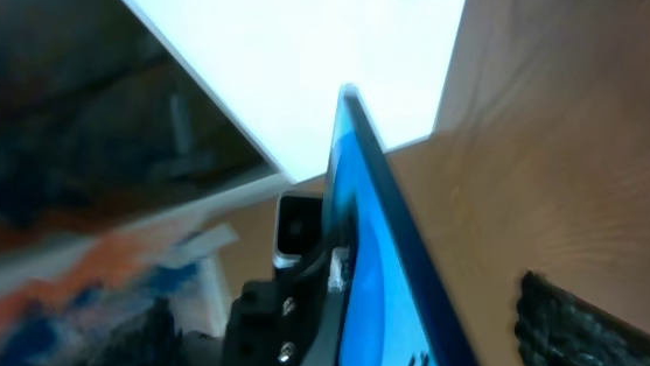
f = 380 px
Question: Estimate, in the real 3D scene, the distance from the spot at (584, 182) to the spot at (346, 296). Give it in millimetres. No need to be exact. Reply in plain English.
Answer: That's roughly 346 millimetres.

Question: Say how much deeper the spot at (488, 350) sits than the spot at (372, 81). Give it in millimetres. No need to be exact. Reply in plain English.
Answer: The spot at (488, 350) is 168 millimetres farther back.

Question: Tell me the distance from the viewpoint to the spot at (249, 226). Give it in millimetres. No need to be exact. Reply in plain English.
Answer: The spot at (249, 226) sits about 876 millimetres away.

Question: Length of the straight line joining the spot at (242, 166) and the spot at (116, 274) (millimetres)? No need to be exact. Reply in plain English.
Answer: approx 374 millimetres

Question: Taking depth into account, what's the distance between the spot at (372, 81) and the spot at (249, 226) (millimetres)? No need to be exact. Reply in plain English.
Answer: The distance is about 455 millimetres.

Question: Out of the spot at (116, 274) and the spot at (584, 182), which one is the farther away? Reply in plain English.
Answer: The spot at (116, 274) is the farther one.

Question: At what distance from the camera does the spot at (242, 166) appear (millimetres)? No need to be exact. Reply in plain English.
Answer: The camera is 882 millimetres from the spot at (242, 166).

Question: Distance of the spot at (346, 296) from the lens (millimetres)? No need to be exact. Reply in plain English.
Answer: It's 123 millimetres away.

